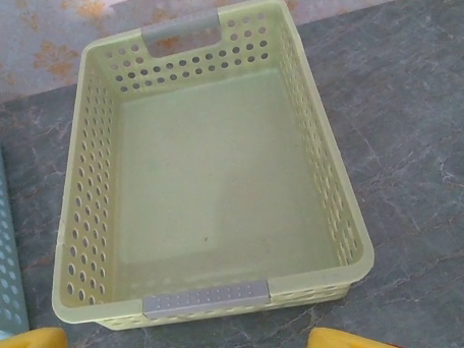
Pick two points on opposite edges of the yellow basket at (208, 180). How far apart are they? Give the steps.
True span ≈ 20.8 cm
Edges: (63, 195), (334, 141)
Span in pixels = sqrt((334 - 63)^2 + (195 - 141)^2) = 276 px
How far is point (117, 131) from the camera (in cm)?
44.6
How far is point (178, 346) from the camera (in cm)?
31.6
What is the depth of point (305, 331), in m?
0.30
